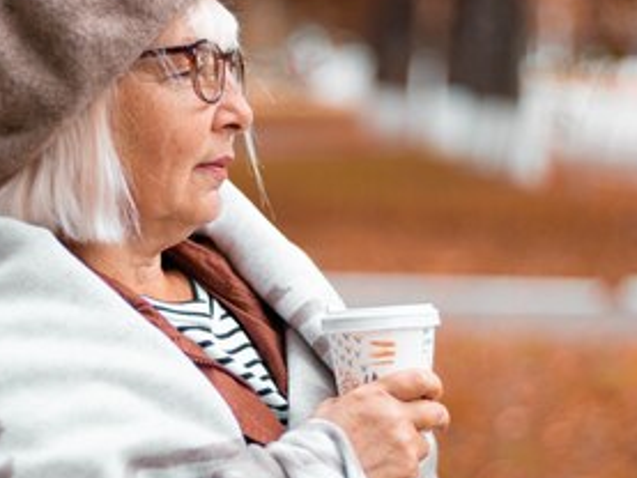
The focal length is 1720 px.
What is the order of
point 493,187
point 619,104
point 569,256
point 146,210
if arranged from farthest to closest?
1. point 619,104
2. point 493,187
3. point 569,256
4. point 146,210

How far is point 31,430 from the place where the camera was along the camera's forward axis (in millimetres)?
1930

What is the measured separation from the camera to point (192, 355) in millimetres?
2206

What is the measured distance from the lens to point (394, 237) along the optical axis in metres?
15.8

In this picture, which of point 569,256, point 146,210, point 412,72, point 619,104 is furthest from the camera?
point 619,104

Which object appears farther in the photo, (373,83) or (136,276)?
(373,83)

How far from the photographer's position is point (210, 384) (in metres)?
2.12

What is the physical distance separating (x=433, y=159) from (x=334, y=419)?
1034 inches

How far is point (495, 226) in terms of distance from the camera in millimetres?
16911

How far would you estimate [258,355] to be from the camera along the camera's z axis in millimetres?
2385

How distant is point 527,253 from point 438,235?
160cm

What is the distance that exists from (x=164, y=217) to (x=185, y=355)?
0.18m

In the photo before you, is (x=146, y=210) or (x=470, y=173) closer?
(x=146, y=210)

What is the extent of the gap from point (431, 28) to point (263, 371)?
37.8 m

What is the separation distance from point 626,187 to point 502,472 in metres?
17.4

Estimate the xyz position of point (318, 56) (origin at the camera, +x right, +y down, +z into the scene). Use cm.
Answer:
(0, -622, 5871)

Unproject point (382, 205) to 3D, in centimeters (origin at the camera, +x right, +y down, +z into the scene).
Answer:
(72, -37, 1925)

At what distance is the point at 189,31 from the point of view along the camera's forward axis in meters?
2.15

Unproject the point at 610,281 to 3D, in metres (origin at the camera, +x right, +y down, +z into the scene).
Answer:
(2.16, 0.32, 12.69)

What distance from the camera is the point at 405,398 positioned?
2106 millimetres

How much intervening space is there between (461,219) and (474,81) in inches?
310

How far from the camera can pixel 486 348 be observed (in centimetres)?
1003

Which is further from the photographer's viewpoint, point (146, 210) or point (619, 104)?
point (619, 104)
